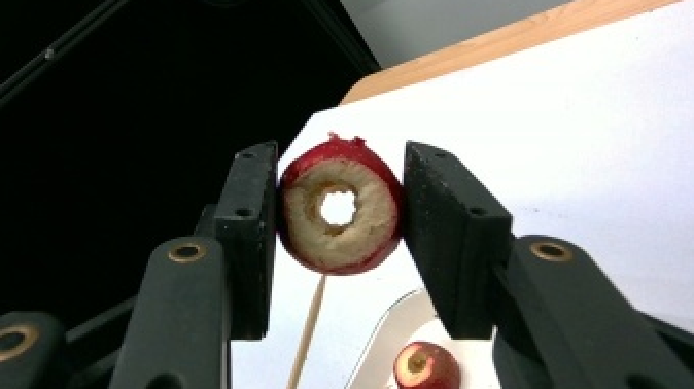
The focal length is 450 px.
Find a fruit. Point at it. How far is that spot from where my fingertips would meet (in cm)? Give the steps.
Where the fingertips would meet: at (337, 186), depth: about 11.2 cm
Fruit: at (425, 363), depth: about 20.9 cm
Ahead = object depth - fingertip depth = 20.9 - 11.2 = 9.7 cm
Right of the fingertips: about 4.9 cm
Down from the fingertips: about 9.1 cm
Straight-line distance = sqrt(ahead^2 + right^2 + down^2) = sqrt(9.7^2 + 4.9^2 + 9.1^2) = 14.2 cm
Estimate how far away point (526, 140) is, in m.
0.29
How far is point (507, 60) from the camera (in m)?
0.39
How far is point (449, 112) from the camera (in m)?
0.39
